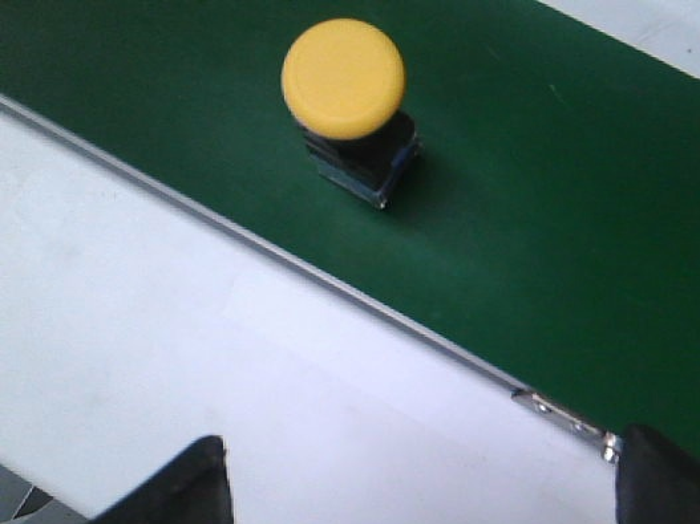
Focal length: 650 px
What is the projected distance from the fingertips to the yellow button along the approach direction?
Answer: 11.2 cm
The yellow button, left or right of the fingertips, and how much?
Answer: 2.7 cm to the left
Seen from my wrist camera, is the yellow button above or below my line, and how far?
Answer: 6.8 cm up
